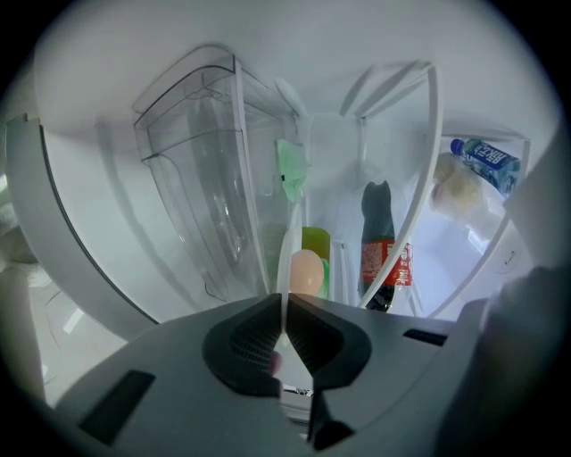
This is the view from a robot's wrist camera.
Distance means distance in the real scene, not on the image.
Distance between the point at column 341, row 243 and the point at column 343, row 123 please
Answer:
36.7 cm.
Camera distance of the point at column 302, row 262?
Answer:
13.3 cm.
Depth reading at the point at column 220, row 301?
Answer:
28.2 cm.
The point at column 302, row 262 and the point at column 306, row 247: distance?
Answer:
19.4 cm.
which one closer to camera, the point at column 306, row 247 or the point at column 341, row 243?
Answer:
The point at column 306, row 247.
